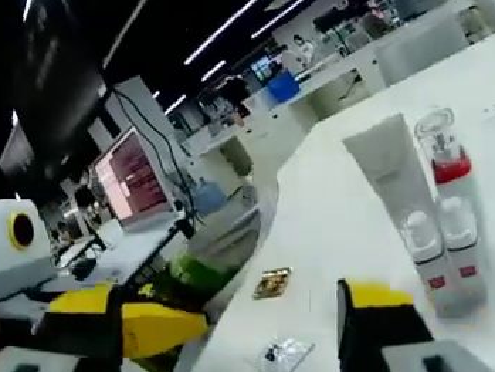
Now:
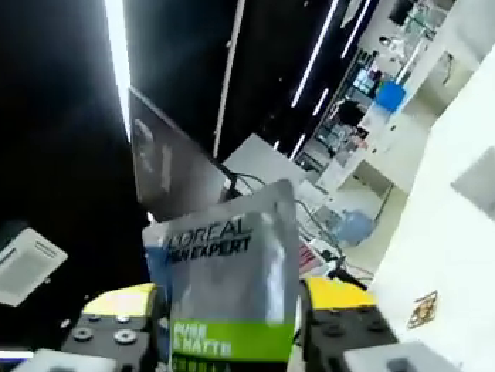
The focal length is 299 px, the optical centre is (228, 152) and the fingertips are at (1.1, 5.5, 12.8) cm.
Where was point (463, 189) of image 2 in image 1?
[355, 151]
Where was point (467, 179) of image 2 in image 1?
[363, 141]
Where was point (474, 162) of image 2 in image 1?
[376, 124]
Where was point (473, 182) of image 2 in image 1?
[368, 146]
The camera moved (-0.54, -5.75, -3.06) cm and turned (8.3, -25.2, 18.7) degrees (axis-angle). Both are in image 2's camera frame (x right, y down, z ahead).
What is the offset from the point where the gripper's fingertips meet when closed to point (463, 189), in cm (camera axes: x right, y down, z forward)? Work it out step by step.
Same point in image 1: (355, 151)
Lens distortion: too large to triangulate
Depth ≈ 20.3 cm
Right of the camera ≈ 20.8 cm
Down from the camera ≈ 3.3 cm
Offset = (right, down, depth) − fingertips = (20.8, 3.3, 20.3) − (1.1, 5.5, 12.8) = (19.7, -2.2, 7.5) cm
Between the fingers? no
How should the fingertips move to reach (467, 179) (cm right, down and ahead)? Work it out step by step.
Same point in image 1: (363, 141)
Lens distortion: too large to triangulate
Depth ≈ 19.6 cm
Right of the camera ≈ 20.6 cm
Down from the camera ≈ 2.3 cm
Offset = (right, down, depth) − fingertips = (20.6, 2.3, 19.6) − (1.1, 5.5, 12.8) = (19.5, -3.2, 6.8) cm
Between the fingers? no
